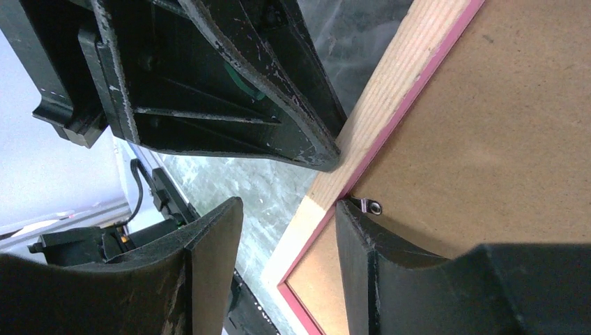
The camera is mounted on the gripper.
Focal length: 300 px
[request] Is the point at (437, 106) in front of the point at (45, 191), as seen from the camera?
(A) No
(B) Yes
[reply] (B) Yes
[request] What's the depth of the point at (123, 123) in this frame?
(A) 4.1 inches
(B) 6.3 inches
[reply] (A) 4.1 inches
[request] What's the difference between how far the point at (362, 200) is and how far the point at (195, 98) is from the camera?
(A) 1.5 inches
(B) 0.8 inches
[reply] (A) 1.5 inches
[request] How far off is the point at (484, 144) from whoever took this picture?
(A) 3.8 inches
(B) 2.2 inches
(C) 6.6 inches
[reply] (A) 3.8 inches
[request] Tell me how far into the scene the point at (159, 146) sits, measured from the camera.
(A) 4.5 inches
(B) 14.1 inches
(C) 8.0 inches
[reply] (A) 4.5 inches
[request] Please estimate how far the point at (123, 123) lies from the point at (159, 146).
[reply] 0.6 inches.
